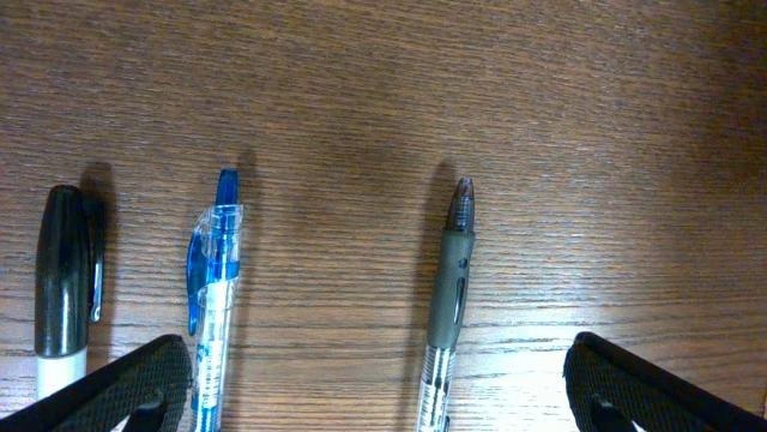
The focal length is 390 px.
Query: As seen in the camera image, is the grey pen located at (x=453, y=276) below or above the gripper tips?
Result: above
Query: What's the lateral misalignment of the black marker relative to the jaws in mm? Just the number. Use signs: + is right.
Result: -92
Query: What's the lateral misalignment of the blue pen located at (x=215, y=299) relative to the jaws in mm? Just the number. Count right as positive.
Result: -51
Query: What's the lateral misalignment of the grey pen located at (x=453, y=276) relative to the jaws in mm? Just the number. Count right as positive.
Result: +23
